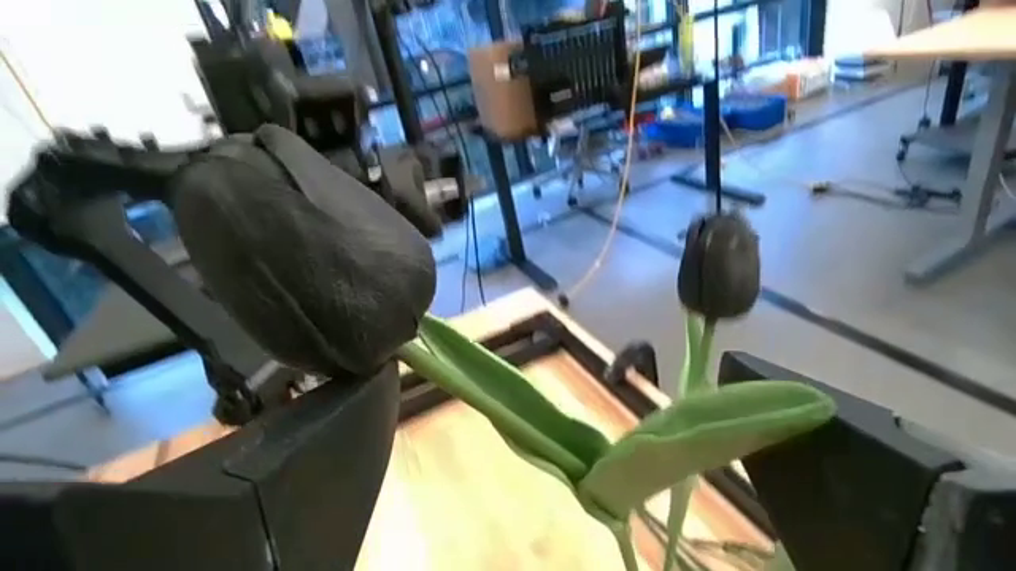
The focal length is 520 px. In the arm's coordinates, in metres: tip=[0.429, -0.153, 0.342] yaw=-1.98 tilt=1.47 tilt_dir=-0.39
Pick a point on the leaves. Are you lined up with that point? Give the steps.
Leaves: pixel (697, 429)
Going straight down, the gripper lands: below the picture
Gap right in the picture ≈ 0.020 m
Gap up in the picture ≈ -0.025 m (as if seen from straight overhead; perspective puts the point's pixel above the landing spot)
Picture right, in the arm's axes = (cos(yaw), sin(yaw)) = (cos(-1.98), sin(-1.98)) = (-0.398, -0.917)
Picture up, in the arm's axes = (-sin(yaw), cos(yaw)) = (0.917, -0.398)
Move = gap right * picture right + gap up * picture up = 0.020 * (-0.398, -0.917) + (-0.025) * (0.917, -0.398) = (-0.031, -0.008) m
New position = tip + move = (0.429, -0.153) + (-0.031, -0.008) = (0.398, -0.161) m
Distance to move = sqrt((-0.031)^2 + (-0.008)^2) = 0.032 m
Lined up (within 0.02 m)? 0.032 >= 0.02, so no
